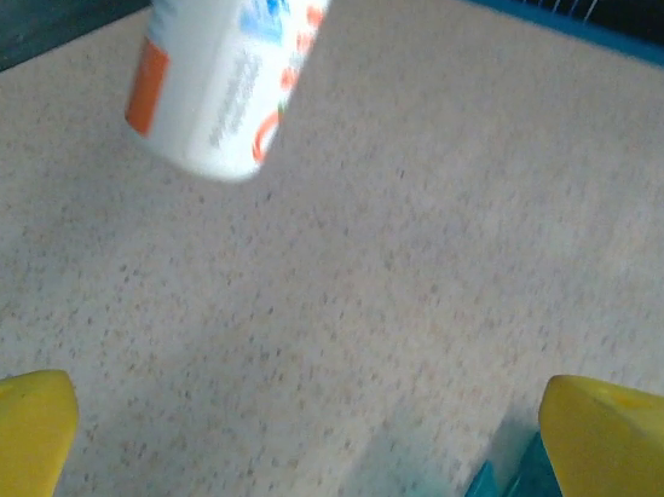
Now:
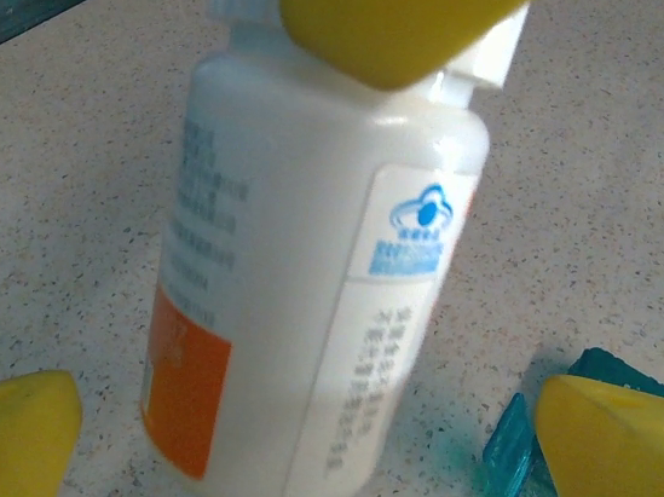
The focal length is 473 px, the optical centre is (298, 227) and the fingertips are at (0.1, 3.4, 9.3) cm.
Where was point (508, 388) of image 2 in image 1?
[479, 449]
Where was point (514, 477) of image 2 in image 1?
out of view
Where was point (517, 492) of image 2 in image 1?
out of view
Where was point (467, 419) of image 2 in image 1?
[439, 476]
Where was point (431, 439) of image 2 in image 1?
[404, 496]
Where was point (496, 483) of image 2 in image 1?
out of view
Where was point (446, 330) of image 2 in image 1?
[424, 388]
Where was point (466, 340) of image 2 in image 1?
[441, 399]
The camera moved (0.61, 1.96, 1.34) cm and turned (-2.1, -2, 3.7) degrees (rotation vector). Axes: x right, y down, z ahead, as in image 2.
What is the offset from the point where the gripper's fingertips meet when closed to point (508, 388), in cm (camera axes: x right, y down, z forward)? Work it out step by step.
Same point in image 1: (479, 449)
Lens distortion: small
Corrected for the turn = (479, 449) rotated by (2.1, 2, -3.7) degrees = (509, 419)
Disparity in y = 419 − 388 = 31 px
Pixels from centre = 419 − 227 = 192 px
Depth = (focal length × move down − pixels from centre × move ahead) ÷ disparity = (473 × 1.96 − 192 × 1.34) ÷ 31 = (927.08 − 257.28) ÷ 31 = 669.8 ÷ 31 = 21.6 cm
Right of the camera = (x − centre x) × depth ÷ focal length = (508 − 298) × 21.6 ÷ 473 = 9.6 cm
Down from the camera = (y − centre y) × depth ÷ focal length = (388 − 227) × 21.6 ÷ 473 = 7.4 cm
Offset = (right, down, depth) − fingertips = (9.6, 7.4, 21.6) − (0.1, 3.4, 9.3) = (9.5, 4.0, 12.3) cm
Would closing now pinch that exact spot? no
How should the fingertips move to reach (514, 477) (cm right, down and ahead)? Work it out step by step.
Same point in image 1: out of view, so can't triangulate
Estimated depth ≈ 18.3 cm
Right of the camera ≈ 8.5 cm
Down from the camera ≈ 9.8 cm
Offset = (right, down, depth) − fingertips = (8.5, 9.8, 18.3) − (0.1, 3.4, 9.3) = (8.4, 6.4, 9.0) cm
Would closing now pinch that exact spot? no
